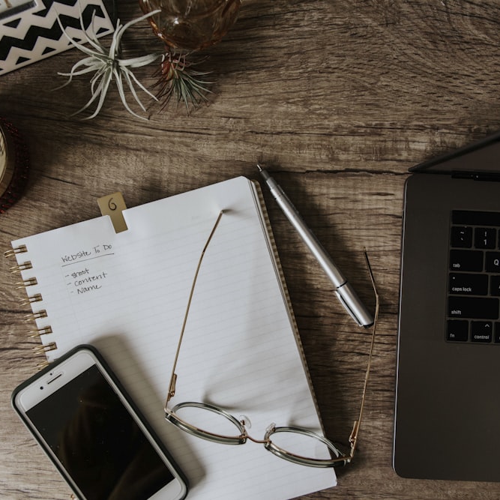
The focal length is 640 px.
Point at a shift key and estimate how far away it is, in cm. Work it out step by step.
Pixel: (473, 307)
Edges: (447, 306), (499, 309)
Size in pixels = √((499 - 447)² + (309 - 306)²) = 52 px
Actual size ≈ 3.8 cm
Distance from the camera = focal length · actual size / size in pixels = 640 · 3.8 / 52 = 46.8 cm
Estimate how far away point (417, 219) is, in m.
0.47
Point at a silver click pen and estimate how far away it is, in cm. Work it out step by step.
Pixel: (321, 256)
Edges: (258, 165), (369, 325)
Size in pixels = √((369 - 258)² + (325 - 165)²) = 195 px
Actual size ≈ 14.6 cm
Distance from the camera = focal length · actual size / size in pixels = 640 · 14.6 / 195 = 47.9 cm
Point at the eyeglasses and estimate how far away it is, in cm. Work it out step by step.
Pixel: (274, 436)
Edges: (173, 375), (355, 447)
Size in pixels = √((355 - 173)² + (447 - 375)²) = 196 px
Actual size ≈ 15.2 cm
Distance from the camera = focal length · actual size / size in pixels = 640 · 15.2 / 196 = 49.6 cm
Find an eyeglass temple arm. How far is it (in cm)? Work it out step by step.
Pixel: (369, 363)
Edges: (353, 456), (366, 250)
Size in pixels = √((366 - 353)² + (456 - 250)²) = 206 px
Actual size ≈ 15.8 cm
Distance from the camera = focal length · actual size / size in pixels = 640 · 15.8 / 206 = 49.1 cm
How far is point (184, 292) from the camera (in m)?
0.49
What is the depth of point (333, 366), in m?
0.50
